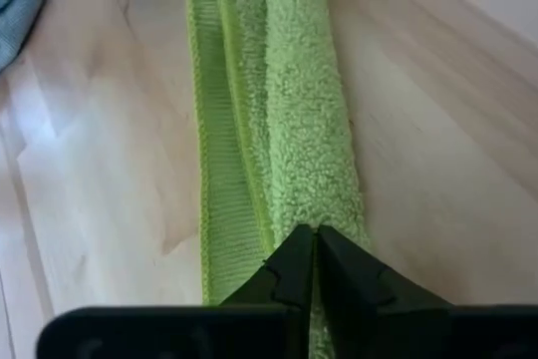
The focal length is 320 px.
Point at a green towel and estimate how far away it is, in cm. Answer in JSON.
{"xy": [278, 165], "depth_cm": 11.3}
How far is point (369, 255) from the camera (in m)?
0.080
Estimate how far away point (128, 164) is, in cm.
18.5
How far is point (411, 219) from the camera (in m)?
0.114
